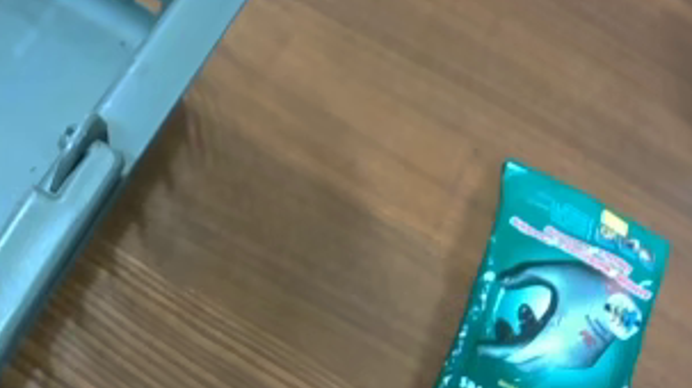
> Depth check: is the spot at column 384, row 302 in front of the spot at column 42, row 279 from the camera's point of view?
no
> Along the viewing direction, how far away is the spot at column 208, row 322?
about 451 millimeters
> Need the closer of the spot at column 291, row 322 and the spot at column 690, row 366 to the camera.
the spot at column 291, row 322
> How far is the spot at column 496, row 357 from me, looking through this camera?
about 498 millimeters
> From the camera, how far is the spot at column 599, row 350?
about 527 millimeters
